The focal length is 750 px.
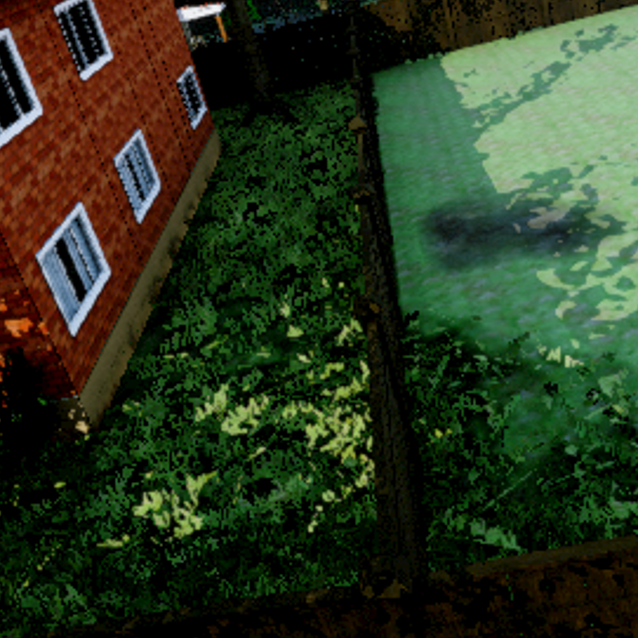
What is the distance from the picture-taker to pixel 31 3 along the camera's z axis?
1189 centimetres

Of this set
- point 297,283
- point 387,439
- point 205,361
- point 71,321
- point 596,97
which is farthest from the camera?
point 596,97

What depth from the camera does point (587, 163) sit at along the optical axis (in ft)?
50.2

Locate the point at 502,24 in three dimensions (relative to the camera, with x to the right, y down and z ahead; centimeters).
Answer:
(648, -1035, 2517)

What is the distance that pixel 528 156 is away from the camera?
645 inches

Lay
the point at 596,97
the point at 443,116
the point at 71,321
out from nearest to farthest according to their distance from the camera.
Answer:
the point at 71,321
the point at 596,97
the point at 443,116

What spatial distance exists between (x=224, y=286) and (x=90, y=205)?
3.21 metres

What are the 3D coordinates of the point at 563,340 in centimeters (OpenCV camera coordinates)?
(345, 23, 1082)

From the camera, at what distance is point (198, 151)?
66.1 feet

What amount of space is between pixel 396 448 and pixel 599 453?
9.49 feet

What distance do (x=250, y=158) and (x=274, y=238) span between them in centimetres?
574

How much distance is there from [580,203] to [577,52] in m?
10.2

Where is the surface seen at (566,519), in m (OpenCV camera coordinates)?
(2.53, 1.97, 8.16)

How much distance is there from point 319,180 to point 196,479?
32.6 ft

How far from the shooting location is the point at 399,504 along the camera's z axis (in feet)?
21.5

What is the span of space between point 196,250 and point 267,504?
329 inches

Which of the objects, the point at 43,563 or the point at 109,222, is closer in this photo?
the point at 43,563

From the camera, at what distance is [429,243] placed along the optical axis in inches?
560

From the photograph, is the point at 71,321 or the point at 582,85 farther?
the point at 582,85

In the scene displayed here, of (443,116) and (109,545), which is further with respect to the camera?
(443,116)

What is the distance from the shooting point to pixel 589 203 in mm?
13874

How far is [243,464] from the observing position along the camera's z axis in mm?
10279

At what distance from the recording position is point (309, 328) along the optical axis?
12.8 metres
